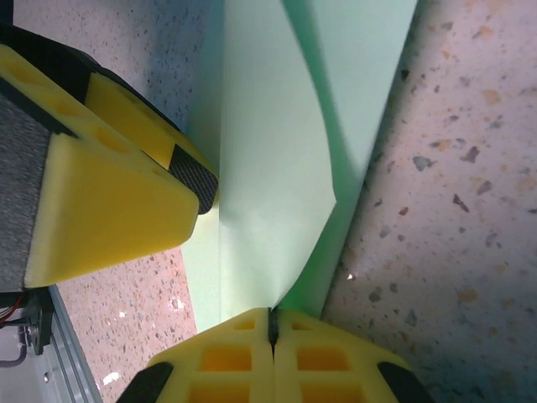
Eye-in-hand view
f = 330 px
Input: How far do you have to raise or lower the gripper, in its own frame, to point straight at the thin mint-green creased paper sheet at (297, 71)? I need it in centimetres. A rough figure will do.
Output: up: 6
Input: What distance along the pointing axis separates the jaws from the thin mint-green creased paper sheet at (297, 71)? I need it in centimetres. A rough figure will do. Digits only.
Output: 3
